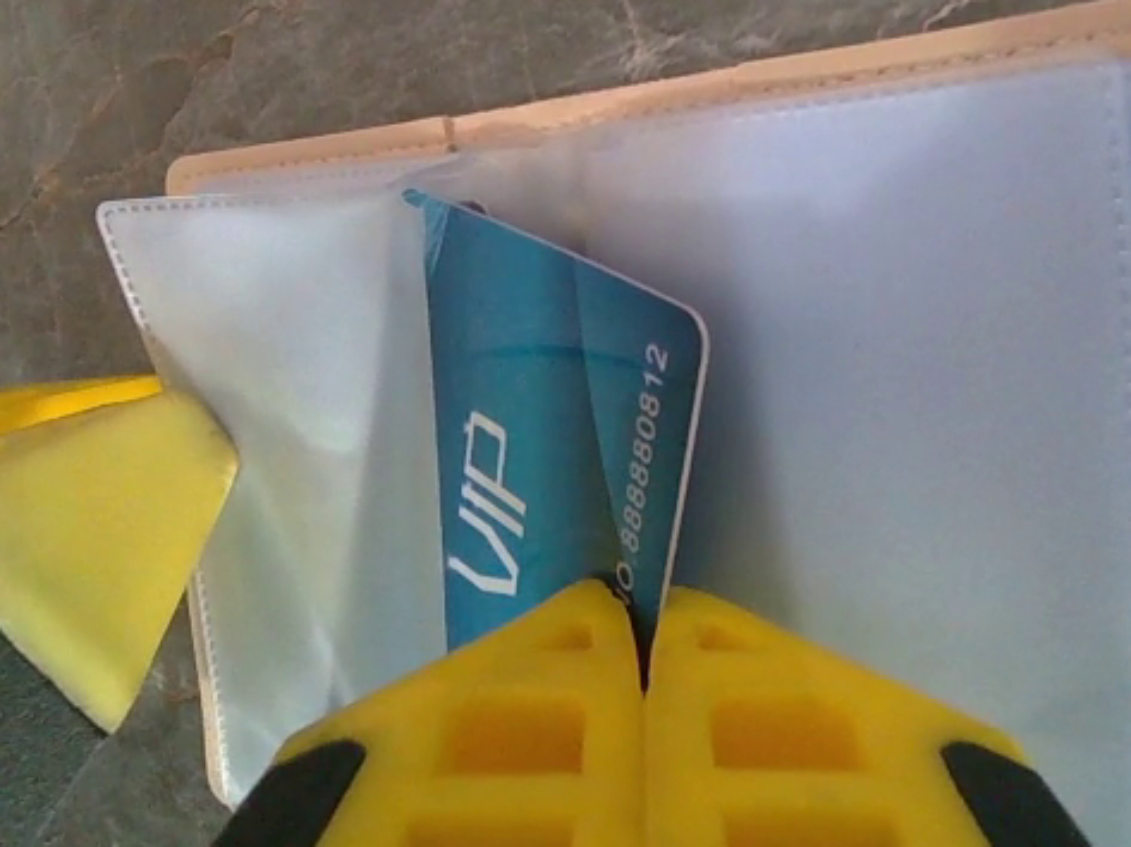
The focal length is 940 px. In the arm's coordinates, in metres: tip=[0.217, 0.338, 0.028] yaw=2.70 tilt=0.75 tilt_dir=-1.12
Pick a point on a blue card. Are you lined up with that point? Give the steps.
Blue card: pixel (558, 441)
Going straight down, the gripper lands at: (722, 603)
Error right in the picture ≈ -0.011 m
Error up in the picture ≈ 0.019 m
Picture right, in the arm's axes = (cos(yaw), sin(yaw)) = (cos(2.70), sin(2.70)) = (-0.904, 0.427)
Picture up, in the arm's axes = (-sin(yaw), cos(yaw)) = (-0.427, -0.904)
Move = error right × picture right + error up × picture up = -0.011 × (-0.904, 0.427) + 0.019 × (-0.427, -0.904) = (0.002, -0.022) m
Target = tip + move = (0.217, 0.338) + (0.002, -0.022) = (0.219, 0.316) m
Distance to move = √(0.002² + (-0.022)²) = 0.022 m
Lined up (within 0.02 m)? 0.022 ≥ 0.02, so no
